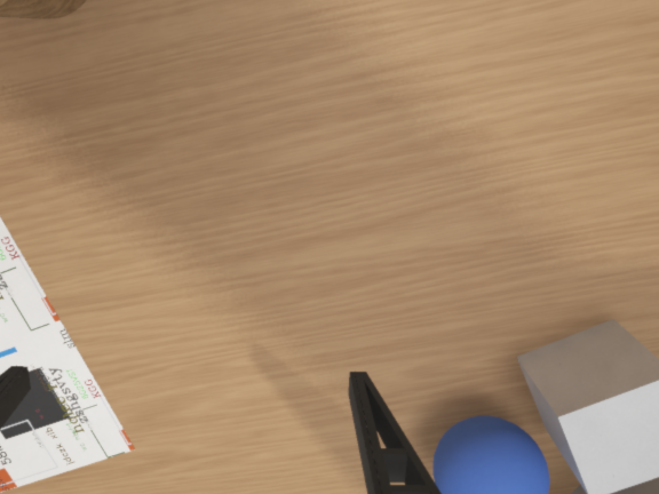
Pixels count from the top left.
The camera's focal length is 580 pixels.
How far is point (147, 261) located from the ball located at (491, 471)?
0.148m
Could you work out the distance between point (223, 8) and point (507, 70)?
0.097m
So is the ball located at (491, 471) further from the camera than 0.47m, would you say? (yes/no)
no
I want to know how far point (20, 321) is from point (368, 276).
0.140m
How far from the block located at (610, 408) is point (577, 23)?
0.128m
